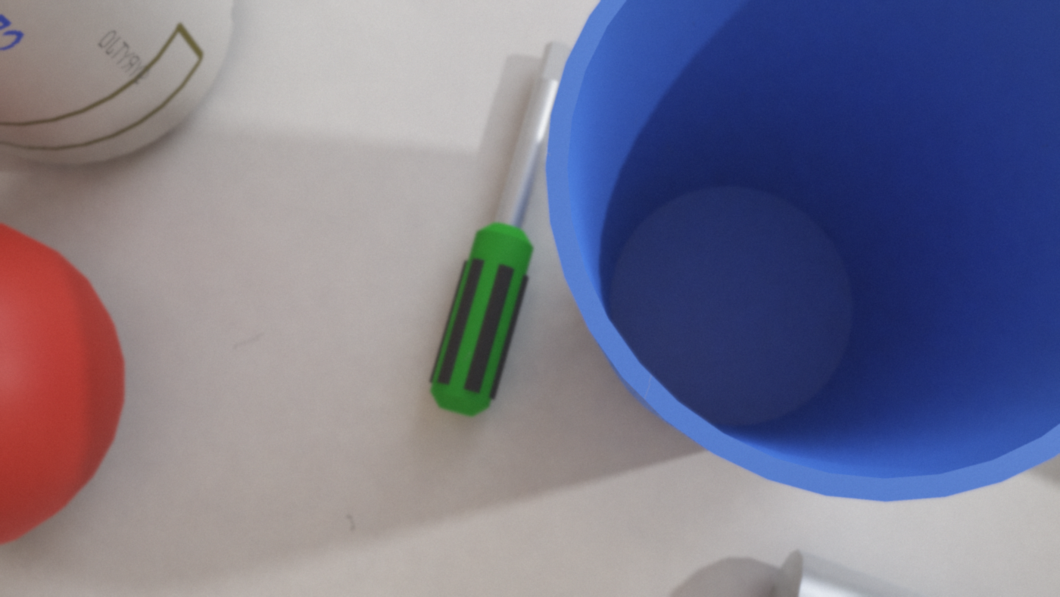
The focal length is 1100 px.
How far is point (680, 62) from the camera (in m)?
0.19
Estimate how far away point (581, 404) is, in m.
0.26
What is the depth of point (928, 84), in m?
0.20
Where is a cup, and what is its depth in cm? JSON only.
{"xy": [822, 231], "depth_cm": 26.0}
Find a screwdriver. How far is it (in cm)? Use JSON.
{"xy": [497, 266], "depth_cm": 24.7}
